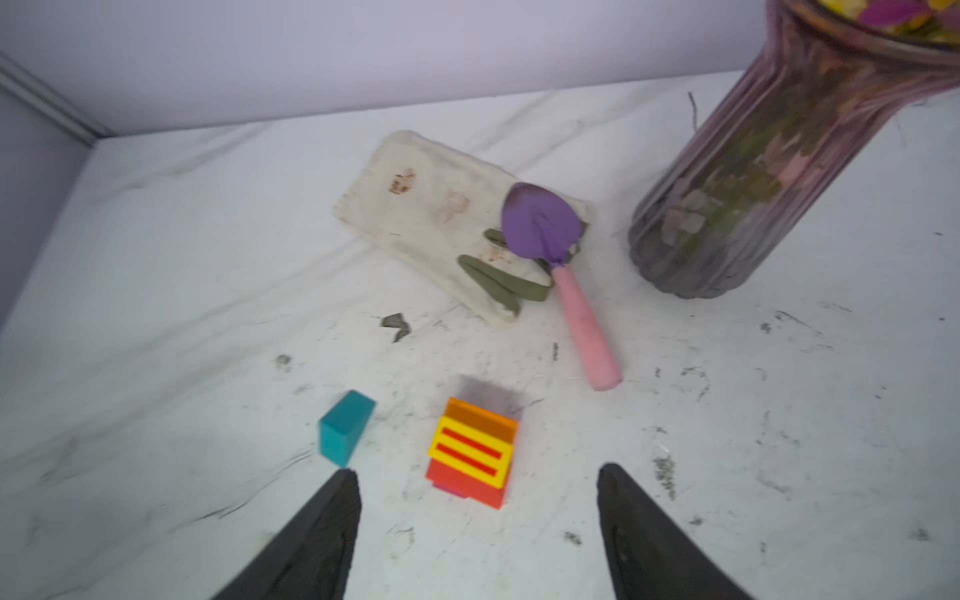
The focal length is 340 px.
To stop the pink handle from being pushed sideways into the teal block at x=345, y=421, which side of the pink handle should a stopper go on, right or left, as the camera sees it? left
A stop to keep the teal block at x=345, y=421 from being shoved away by the gripper should go on which side of the teal block at x=345, y=421, right or left, in the camera's view? left
Would moving the gripper left in the camera's view bring it closer to the pink handle? no
